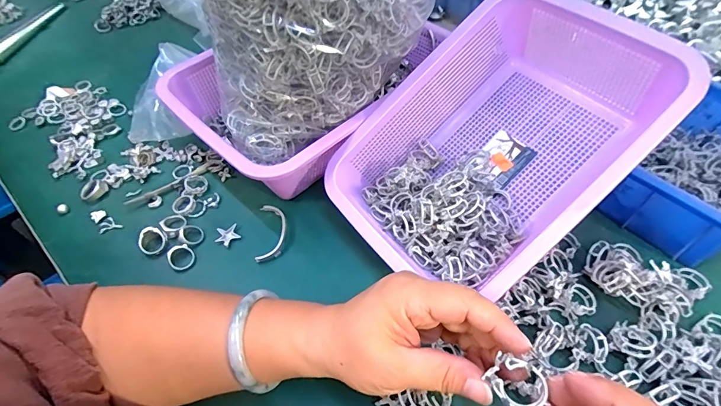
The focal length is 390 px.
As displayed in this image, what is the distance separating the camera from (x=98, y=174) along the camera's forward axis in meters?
0.439

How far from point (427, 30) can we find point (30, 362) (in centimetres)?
46.7

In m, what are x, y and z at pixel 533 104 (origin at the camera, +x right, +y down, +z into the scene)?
(0.171, -0.098, 0.385)

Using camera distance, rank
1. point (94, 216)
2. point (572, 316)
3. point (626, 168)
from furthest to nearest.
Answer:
point (94, 216)
point (572, 316)
point (626, 168)

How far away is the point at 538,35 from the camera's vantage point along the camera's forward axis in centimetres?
37.0

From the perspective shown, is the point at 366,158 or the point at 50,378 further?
the point at 366,158

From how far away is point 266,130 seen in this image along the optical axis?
14.77 inches

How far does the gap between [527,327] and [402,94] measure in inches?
9.08

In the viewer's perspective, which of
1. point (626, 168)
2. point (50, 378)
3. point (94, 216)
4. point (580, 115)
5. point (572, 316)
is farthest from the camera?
point (94, 216)

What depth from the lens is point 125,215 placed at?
0.407 metres

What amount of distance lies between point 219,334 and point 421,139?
10.32 inches

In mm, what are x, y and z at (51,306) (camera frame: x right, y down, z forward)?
(-186, 62, 233)

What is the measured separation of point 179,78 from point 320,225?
0.234 m

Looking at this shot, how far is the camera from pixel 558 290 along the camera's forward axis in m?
0.323

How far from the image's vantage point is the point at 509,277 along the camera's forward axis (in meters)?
0.274

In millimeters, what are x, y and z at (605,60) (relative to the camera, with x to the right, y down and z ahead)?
(211, -123, 334)

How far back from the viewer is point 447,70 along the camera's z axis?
14.79 inches

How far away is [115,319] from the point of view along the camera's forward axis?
0.857 feet

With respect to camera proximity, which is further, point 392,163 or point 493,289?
point 392,163

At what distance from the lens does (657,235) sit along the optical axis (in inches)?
14.01

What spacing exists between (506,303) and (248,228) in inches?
10.04

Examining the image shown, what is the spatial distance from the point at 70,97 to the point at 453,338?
570mm

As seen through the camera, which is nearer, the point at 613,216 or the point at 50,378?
the point at 50,378
